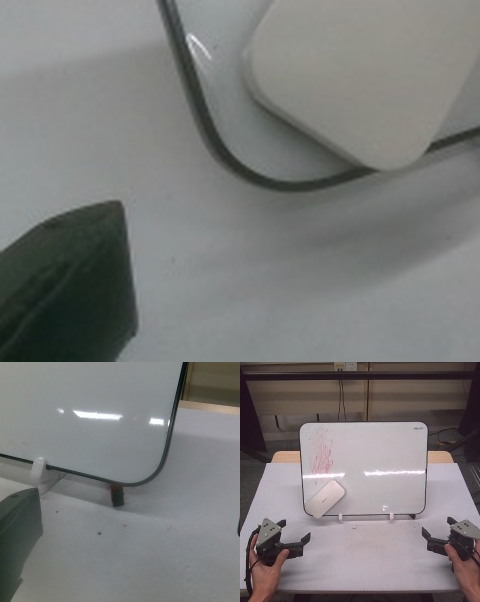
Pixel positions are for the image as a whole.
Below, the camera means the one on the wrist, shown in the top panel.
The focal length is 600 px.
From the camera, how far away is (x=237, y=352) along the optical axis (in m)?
0.18

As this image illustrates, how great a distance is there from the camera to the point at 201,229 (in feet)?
0.72

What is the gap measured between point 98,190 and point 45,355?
0.17 meters

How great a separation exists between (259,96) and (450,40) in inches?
2.37

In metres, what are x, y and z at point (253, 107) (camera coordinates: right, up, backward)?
(0.005, 0.022, -0.182)

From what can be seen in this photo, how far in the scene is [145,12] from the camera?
1.101 ft

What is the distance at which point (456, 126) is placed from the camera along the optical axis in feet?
0.68

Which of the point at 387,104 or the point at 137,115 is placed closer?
the point at 387,104

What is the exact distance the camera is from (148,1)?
1.128 feet

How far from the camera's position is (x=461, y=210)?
0.22 meters

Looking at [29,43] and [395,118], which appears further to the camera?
[29,43]

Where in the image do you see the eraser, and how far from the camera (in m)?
(398, 6), 0.171 m

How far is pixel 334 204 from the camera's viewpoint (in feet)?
0.73

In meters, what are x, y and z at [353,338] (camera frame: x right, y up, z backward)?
(0.035, -0.049, -0.183)

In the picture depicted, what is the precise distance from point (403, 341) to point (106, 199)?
4.78 inches

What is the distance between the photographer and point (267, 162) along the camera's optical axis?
0.18m

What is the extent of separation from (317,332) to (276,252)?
0.04 m

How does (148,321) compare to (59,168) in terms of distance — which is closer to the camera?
(148,321)
